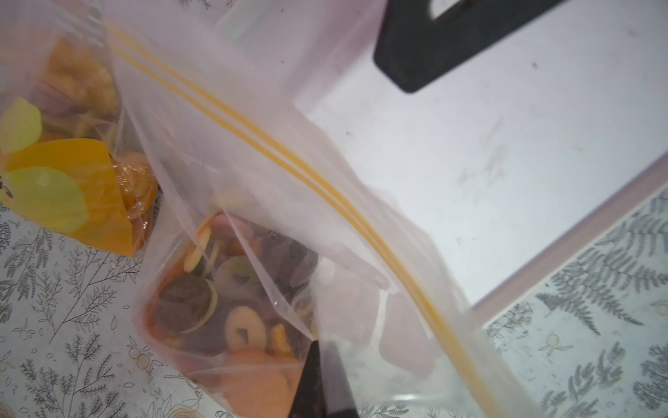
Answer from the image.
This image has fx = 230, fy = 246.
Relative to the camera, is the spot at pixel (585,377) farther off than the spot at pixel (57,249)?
no

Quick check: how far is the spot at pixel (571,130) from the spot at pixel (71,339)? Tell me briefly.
Somewhere around 41.0 cm.

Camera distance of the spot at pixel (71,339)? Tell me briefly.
The spot at pixel (71,339) sits about 19.8 cm away.

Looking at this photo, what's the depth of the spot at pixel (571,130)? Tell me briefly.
The spot at pixel (571,130) sits about 15.3 cm away.

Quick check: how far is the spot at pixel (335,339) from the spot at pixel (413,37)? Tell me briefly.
Straight line: 16.7 cm.

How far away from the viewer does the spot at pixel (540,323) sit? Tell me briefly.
It's about 16.3 cm away.

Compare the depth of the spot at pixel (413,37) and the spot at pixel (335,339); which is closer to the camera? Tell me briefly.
The spot at pixel (413,37) is closer.

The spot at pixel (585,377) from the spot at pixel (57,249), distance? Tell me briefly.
Estimated: 41.8 cm.

